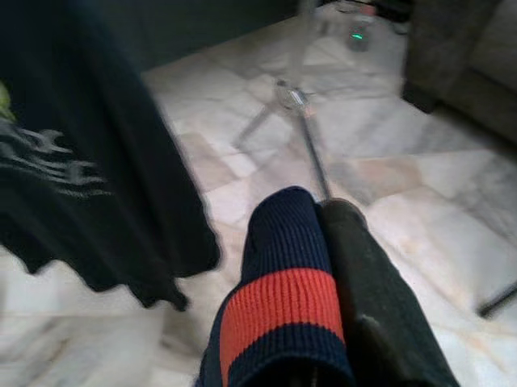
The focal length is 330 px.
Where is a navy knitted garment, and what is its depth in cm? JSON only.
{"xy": [271, 308], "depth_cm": 6.0}
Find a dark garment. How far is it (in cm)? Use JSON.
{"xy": [67, 197], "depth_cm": 34.2}
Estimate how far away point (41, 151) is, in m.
0.286
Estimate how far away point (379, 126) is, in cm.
108.8
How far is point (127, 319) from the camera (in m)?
0.725
